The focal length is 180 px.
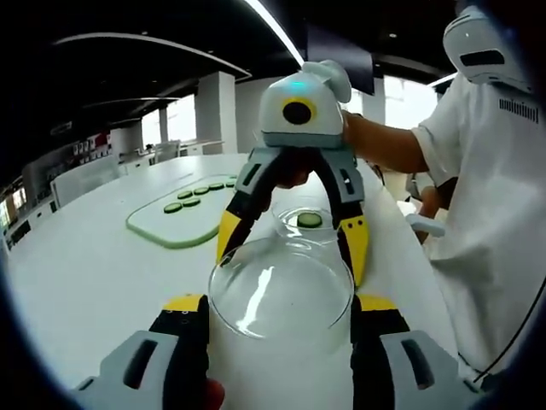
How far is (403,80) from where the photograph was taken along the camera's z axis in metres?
3.030

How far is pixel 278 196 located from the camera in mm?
324

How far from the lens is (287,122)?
14.0 cm

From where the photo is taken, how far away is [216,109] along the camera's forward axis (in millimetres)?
3708

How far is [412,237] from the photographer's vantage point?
0.598ft

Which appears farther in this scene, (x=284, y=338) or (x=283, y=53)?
(x=283, y=53)

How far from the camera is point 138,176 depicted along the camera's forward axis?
2.059 ft

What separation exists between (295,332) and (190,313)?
0.218 feet

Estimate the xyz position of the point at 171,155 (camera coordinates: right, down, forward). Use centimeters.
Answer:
(-164.1, -80.6, 233.7)

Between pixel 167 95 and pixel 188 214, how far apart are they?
5993 mm

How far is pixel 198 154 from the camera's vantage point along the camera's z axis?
297.1cm

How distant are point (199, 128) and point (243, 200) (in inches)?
191.66

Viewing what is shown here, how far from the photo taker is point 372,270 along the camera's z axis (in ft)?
0.469

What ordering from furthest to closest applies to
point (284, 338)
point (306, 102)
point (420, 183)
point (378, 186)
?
1. point (420, 183)
2. point (378, 186)
3. point (306, 102)
4. point (284, 338)

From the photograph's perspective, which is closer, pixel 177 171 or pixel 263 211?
pixel 263 211

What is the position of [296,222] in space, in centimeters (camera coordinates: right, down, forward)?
(2.3, 1.8, 23.1)

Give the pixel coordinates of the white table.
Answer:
(85, 273)

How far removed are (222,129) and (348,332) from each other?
454.5cm
